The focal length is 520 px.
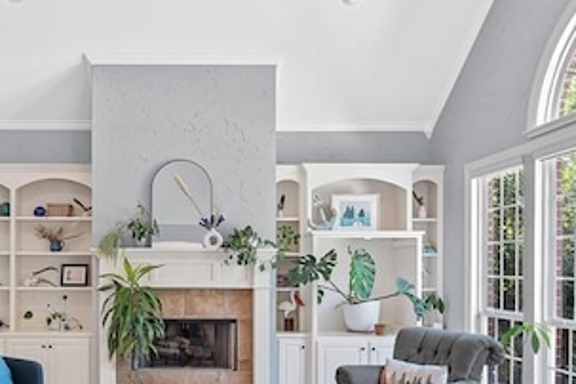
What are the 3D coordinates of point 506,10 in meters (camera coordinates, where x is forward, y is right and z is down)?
(4.76, 1.64, -1.38)

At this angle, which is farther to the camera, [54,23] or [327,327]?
[327,327]

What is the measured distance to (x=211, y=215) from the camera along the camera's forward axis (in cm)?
475

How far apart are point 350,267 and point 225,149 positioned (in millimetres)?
1714

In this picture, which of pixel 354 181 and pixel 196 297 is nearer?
pixel 196 297

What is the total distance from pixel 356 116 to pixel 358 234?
130cm

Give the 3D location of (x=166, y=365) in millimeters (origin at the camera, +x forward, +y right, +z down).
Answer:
(4663, -1164, 1659)

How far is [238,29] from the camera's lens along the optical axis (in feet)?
15.8

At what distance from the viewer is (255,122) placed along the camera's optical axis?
496 centimetres

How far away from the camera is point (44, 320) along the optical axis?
492 centimetres

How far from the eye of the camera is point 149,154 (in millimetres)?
4727

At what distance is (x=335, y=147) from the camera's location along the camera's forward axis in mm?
5744

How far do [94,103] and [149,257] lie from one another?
152cm

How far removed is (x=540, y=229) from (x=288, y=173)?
2200 mm

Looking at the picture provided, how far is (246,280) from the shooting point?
477 cm

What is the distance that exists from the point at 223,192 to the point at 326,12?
1.76 m

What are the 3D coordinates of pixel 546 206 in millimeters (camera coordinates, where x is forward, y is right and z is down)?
(4307, 1840, 144)

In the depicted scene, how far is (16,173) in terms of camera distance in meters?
4.88

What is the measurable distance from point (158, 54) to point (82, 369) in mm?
3064

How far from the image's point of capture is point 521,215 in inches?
180
